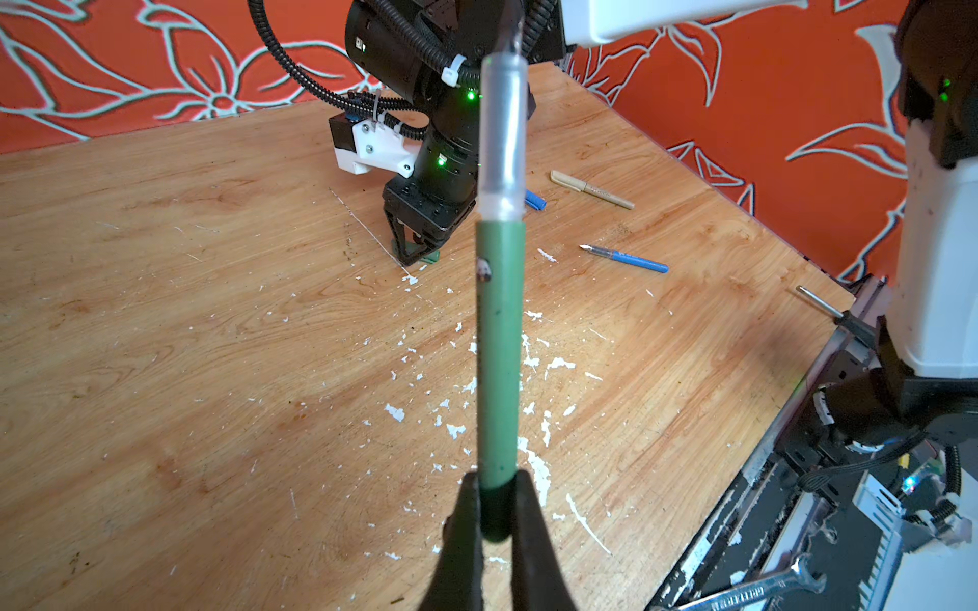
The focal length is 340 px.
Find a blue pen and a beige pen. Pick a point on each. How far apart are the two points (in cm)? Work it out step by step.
Blue pen: pixel (606, 253), depth ~ 46.3 cm
Beige pen: pixel (558, 176), depth ~ 53.3 cm
Offset in the image plane ~ 12.9 cm
Depth offset = 53.3 - 46.3 = 7.0 cm
Total distance = sqrt(offset in the image plane**2 + depth offset**2) = sqrt(12.9**2 + 7.0**2) = 14.7 cm
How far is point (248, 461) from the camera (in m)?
0.27
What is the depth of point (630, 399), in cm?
35.8
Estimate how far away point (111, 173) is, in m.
0.40
